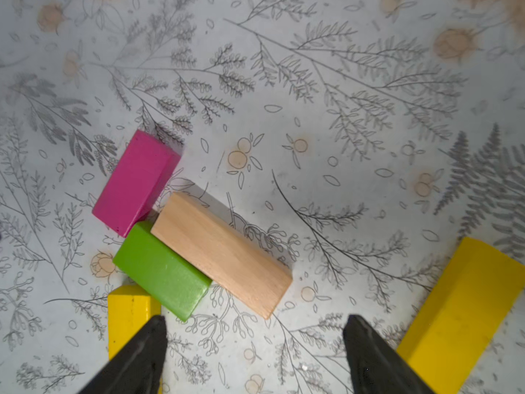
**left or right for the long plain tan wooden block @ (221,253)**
Relative to my fingers, the long plain tan wooden block @ (221,253) is on my left.

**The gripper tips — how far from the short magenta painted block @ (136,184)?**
Right now, the short magenta painted block @ (136,184) is 0.113 m from the gripper tips.

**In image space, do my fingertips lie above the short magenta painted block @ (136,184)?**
No.

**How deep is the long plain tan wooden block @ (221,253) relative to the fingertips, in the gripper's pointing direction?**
Along where the gripper points, the separation between its tips and the long plain tan wooden block @ (221,253) is 0.057 m.

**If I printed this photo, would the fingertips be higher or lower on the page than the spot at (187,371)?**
In the photo, the fingertips appear higher than the spot at (187,371).

